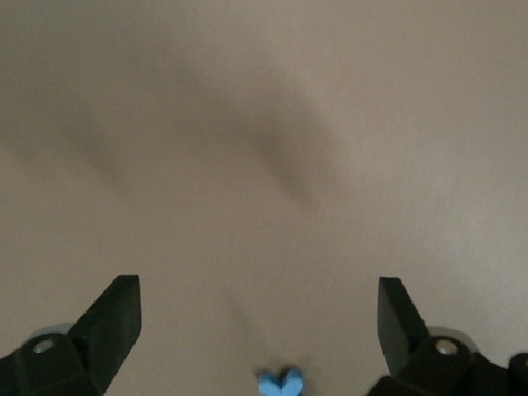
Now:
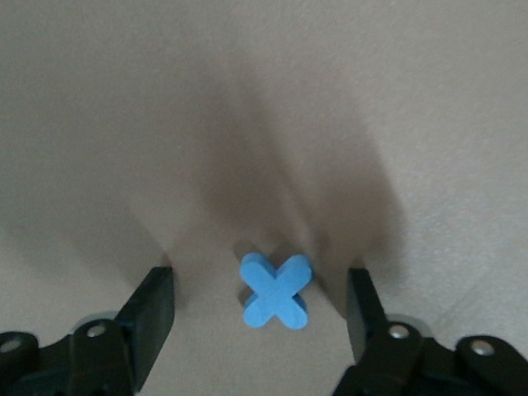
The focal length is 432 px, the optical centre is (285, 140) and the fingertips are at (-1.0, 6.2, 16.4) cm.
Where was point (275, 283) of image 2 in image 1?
[282, 392]
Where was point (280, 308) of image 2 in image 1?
out of view
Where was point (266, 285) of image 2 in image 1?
[276, 395]
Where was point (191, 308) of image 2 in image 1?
out of view
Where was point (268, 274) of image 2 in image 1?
[277, 387]
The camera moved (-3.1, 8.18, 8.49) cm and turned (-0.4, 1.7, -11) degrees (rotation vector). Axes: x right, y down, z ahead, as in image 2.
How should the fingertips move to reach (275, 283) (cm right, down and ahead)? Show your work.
Match in image 1: (282, 392)
Lens distortion: small
Without the rotation = (282, 392) rotated by (0.4, -1.7, 11) degrees = (222, 382)
Parallax in y = 382 - 283 = 99 px
Pixels from centre = 382 - 140 = 242 px
Depth = (focal length * move down - pixels from centre * move ahead) / parallax = (432 * 8.18 - 242 * 8.49) / 99 = (3533.76 - 2054.58) / 99 = 1479.18 / 99 = 14.9 cm
Right of the camera = (x - centre x) * depth / focal length = (275 - 285) * 14.9 / 432 = -0.3 cm
Down from the camera = (y - centre y) * depth / focal length = (283 - 140) * 14.9 / 432 = 4.9 cm
From the fingertips = (right, down, depth) - fingertips = (-0.3, 4.9, 14.9) - (-1.0, 6.2, 16.4) = (0.7, -1.3, -1.5) cm
Between the fingers? maybe
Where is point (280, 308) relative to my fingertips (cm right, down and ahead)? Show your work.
Match in image 1: out of view, so can't triangulate
Estimated depth: about 14.6 cm
Right of the camera = (x - centre x) * depth / focal length = (280 - 285) * 14.6 / 432 = -0.2 cm
Down from the camera = (y - centre y) * depth / focal length = (308 - 140) * 14.6 / 432 = 5.7 cm
From the fingertips = (right, down, depth) - fingertips = (-0.2, 5.7, 14.6) - (-1.0, 6.2, 16.4) = (0.8, -0.5, -1.8) cm
Between the fingers? yes
